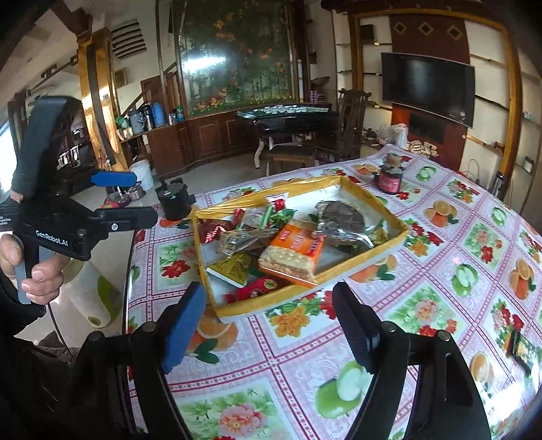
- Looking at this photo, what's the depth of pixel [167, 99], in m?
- about 2.19 m
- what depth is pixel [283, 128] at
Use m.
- about 1.65 m
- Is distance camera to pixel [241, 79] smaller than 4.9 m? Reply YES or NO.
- YES
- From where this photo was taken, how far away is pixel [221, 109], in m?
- about 2.61 m
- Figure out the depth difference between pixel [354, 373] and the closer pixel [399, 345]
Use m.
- about 0.10 m
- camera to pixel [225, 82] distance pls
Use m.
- about 2.40 m
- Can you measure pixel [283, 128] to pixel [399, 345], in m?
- about 1.83 m
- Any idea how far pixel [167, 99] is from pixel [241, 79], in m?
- about 1.10 m
